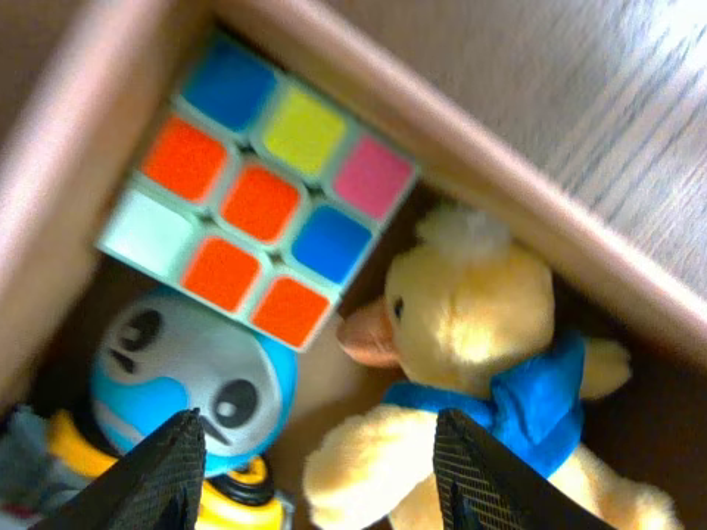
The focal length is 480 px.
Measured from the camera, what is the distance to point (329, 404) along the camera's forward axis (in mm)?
189

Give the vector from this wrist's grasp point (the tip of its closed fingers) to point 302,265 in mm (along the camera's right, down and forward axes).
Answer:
(-5, -34, 21)

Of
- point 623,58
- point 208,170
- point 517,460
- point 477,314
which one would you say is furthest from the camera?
point 623,58

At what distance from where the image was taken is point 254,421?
0.415 feet

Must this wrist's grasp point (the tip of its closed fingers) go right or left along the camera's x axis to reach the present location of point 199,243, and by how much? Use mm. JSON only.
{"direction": "left", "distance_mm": 29}

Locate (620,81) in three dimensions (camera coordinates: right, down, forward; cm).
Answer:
(9.5, -6.6, 17.6)

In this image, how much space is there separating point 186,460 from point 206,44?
8.4cm

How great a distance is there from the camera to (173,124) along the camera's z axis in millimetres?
104

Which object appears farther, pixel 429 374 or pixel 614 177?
pixel 614 177

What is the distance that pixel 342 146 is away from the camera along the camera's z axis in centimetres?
11.0

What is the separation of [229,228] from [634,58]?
0.16 metres

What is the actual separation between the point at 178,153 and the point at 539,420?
117 mm

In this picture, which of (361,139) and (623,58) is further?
(623,58)

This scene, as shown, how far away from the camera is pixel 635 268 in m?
0.08

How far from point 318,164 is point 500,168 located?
48 millimetres

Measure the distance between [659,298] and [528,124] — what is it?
0.10 m

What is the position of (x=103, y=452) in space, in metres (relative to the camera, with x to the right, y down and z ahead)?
(-0.077, 0.058, 0.142)

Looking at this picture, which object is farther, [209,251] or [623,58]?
[623,58]

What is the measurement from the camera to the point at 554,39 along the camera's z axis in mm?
169

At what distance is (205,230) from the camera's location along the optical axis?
4.33 inches

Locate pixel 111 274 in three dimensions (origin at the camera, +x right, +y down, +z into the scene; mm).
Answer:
(-83, 3, 158)

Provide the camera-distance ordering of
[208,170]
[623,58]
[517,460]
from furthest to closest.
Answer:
[623,58], [208,170], [517,460]

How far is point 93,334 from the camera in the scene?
0.16m

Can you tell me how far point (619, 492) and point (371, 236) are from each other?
11.1cm

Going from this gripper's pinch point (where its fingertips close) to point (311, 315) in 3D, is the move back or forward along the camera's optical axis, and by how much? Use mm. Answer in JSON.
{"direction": "forward", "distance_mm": 24}

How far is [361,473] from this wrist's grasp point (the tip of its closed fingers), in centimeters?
3.2

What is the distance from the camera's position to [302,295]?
118 mm
